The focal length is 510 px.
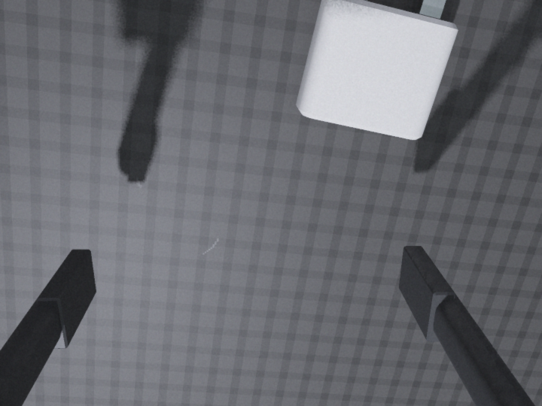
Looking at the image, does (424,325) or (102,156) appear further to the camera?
(102,156)

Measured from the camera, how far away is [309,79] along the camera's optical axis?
0.144m

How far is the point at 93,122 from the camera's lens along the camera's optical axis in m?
0.157

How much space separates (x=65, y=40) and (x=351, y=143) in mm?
93

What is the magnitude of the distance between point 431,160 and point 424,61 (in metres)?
0.040

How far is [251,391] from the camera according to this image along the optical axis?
20.2cm

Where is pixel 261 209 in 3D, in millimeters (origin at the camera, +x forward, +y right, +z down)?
(173, -3, 2)

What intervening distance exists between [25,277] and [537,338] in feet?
0.645

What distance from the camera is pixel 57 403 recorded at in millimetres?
197

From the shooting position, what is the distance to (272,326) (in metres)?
0.191

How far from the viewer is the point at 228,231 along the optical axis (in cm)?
17.5

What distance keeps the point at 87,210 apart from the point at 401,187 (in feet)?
0.349

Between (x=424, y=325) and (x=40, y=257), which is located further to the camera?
(x=40, y=257)

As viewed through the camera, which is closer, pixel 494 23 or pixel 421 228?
pixel 494 23

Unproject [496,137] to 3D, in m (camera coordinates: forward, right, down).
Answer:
(0.170, 0.076, -0.022)

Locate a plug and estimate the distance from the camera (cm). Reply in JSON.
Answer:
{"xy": [376, 65], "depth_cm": 14.2}

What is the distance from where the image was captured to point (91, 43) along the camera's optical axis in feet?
0.488

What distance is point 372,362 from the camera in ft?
0.660
